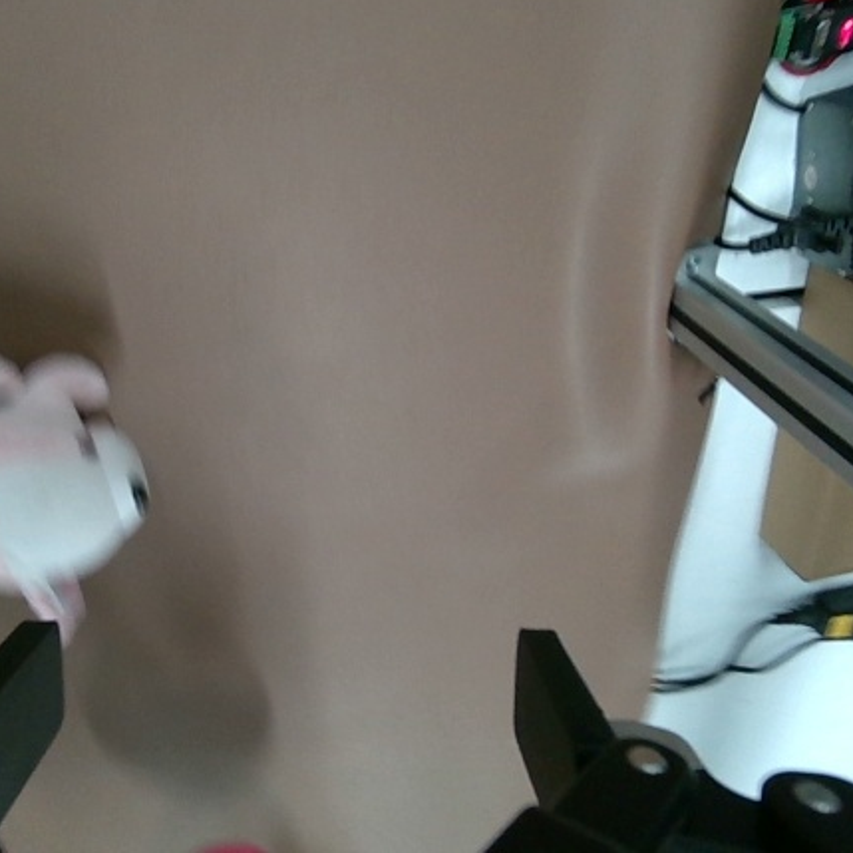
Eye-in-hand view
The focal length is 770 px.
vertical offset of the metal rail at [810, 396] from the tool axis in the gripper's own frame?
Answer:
0.034 metres up.
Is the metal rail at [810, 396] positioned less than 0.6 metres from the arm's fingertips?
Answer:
Yep.
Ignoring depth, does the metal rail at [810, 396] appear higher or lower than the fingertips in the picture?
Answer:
Higher.
